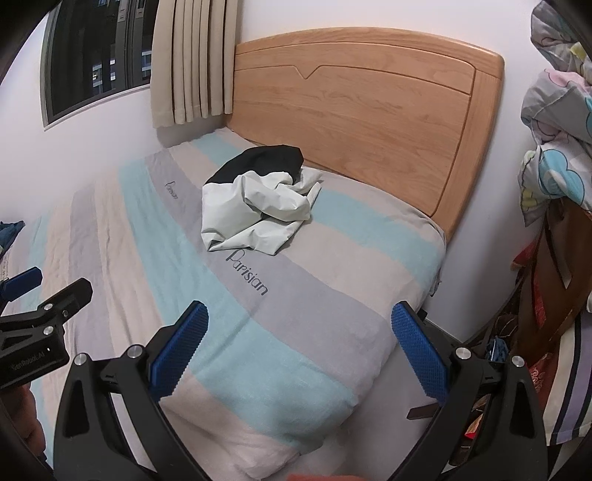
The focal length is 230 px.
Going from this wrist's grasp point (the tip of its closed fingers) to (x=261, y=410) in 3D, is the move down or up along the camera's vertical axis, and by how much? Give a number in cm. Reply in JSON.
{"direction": "down", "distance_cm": 22.9}

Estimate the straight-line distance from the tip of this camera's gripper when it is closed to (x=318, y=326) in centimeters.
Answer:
29.9

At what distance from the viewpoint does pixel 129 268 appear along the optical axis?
448mm

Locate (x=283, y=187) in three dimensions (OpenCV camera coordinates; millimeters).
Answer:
(-51, -144, 592)

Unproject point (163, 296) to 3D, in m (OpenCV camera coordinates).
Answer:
(-0.305, 0.120, 0.424)

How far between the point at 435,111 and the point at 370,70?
0.836ft

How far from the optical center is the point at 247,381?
31.8 cm

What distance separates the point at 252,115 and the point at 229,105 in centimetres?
22.5

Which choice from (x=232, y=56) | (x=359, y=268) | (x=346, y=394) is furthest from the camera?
(x=232, y=56)

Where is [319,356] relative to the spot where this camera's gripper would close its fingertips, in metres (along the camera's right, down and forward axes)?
(0.028, 0.162, 0.230)

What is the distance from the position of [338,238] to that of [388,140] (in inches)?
14.83

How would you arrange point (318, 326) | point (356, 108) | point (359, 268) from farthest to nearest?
point (356, 108) > point (359, 268) > point (318, 326)

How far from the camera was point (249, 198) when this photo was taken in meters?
0.52

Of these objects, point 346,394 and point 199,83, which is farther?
point 199,83

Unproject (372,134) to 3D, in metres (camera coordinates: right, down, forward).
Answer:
(0.234, -0.358, 0.679)

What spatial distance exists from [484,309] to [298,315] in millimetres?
822

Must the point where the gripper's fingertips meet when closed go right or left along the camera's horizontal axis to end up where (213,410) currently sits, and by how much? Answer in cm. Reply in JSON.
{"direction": "left", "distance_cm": 14.4}

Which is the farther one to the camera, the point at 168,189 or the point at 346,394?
the point at 168,189

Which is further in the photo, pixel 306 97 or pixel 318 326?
pixel 306 97

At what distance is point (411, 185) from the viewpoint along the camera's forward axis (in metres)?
0.66

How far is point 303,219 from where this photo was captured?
0.60 m

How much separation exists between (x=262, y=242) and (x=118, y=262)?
398mm

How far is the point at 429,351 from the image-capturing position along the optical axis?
0.07m

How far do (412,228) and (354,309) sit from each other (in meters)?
0.34

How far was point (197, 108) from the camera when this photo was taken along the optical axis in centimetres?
100.7

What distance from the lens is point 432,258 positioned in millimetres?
566

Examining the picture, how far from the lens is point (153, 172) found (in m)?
0.82
